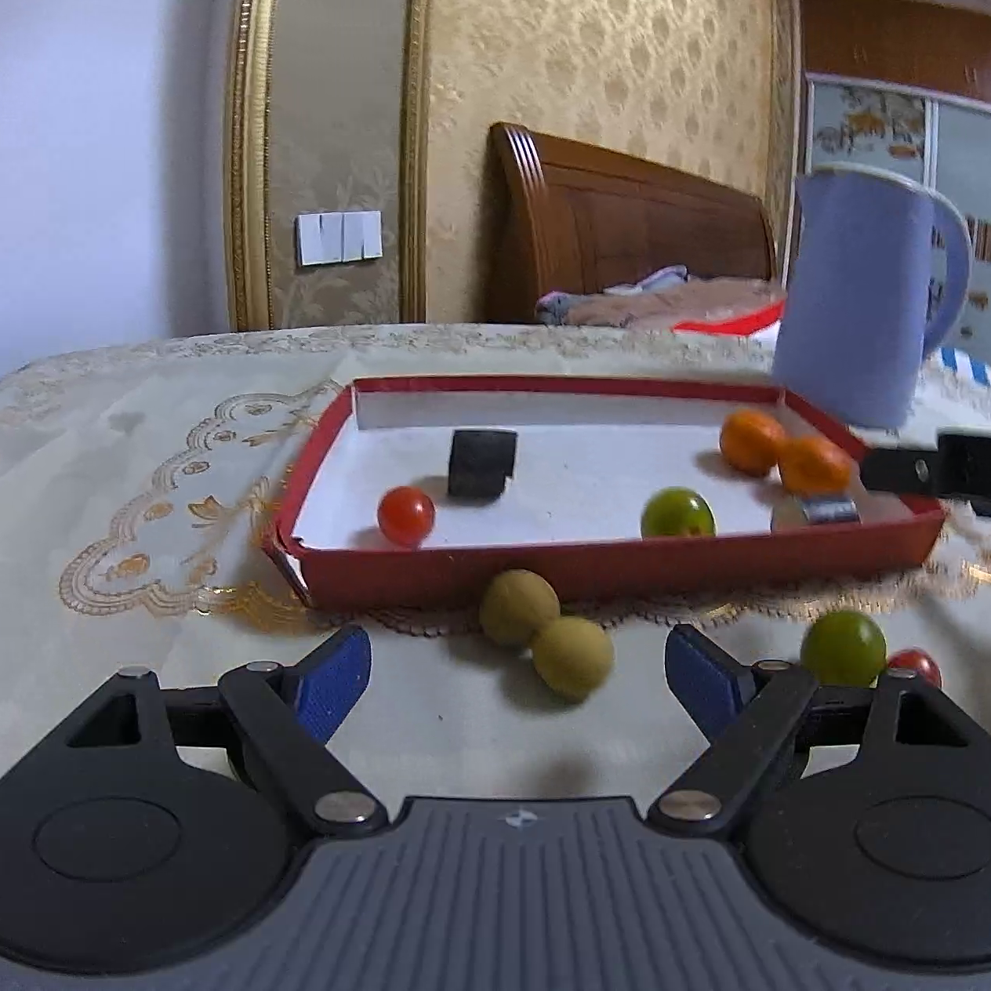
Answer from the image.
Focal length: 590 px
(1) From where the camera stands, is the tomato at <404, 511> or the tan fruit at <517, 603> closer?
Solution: The tan fruit.
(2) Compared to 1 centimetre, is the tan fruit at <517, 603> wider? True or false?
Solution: True.
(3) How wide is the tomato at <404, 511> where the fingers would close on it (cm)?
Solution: ~2.6 centimetres.
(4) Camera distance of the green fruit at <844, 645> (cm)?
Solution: ~17.8 centimetres.
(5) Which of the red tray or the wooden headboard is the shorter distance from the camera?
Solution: The red tray.
